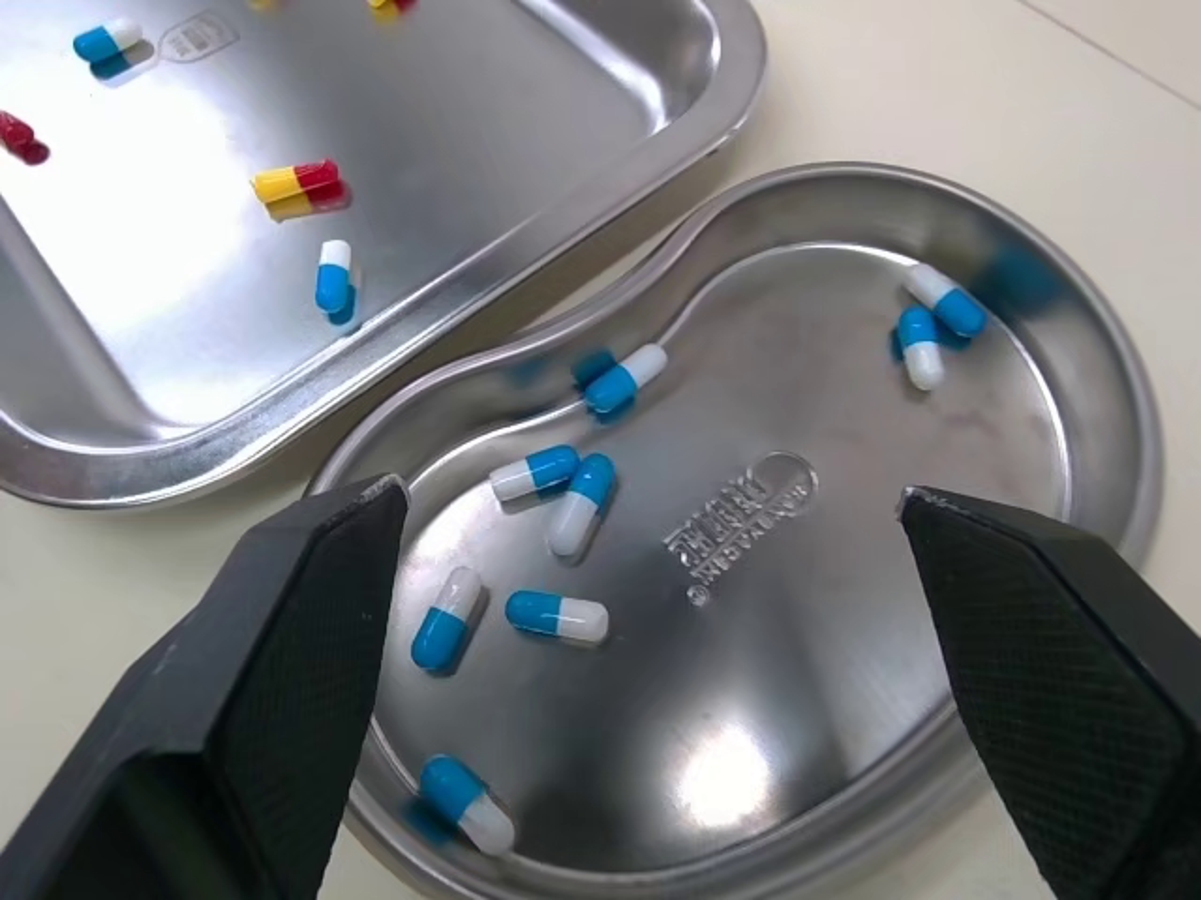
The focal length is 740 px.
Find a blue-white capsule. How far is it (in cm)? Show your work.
Pixel: (453, 788)
Edges: (426, 764), (511, 848)
Span in the image = sqrt((511 - 426)**2 + (848 - 764)**2) = 120 px
Physical span ~ 2.1 cm
Depth = focal length * physical span / span in the image = 740 * 2.1 / 120 = 12.9 cm
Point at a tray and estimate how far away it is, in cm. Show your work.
Pixel: (760, 732)
Edges: (576, 312), (898, 839)
Span in the image = sqrt((898 - 576)**2 + (839 - 312)**2) = 618 px
Physical span ~ 10.9 cm
Depth = focal length * physical span / span in the image = 740 * 10.9 / 618 = 13.1 cm
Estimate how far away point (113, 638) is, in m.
0.151
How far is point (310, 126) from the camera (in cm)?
21.0
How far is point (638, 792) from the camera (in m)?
0.135
